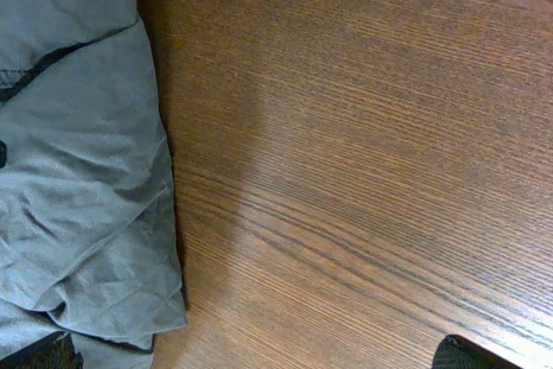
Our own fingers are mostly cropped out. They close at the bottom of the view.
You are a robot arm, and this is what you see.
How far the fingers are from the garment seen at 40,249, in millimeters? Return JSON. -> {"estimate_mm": 203}
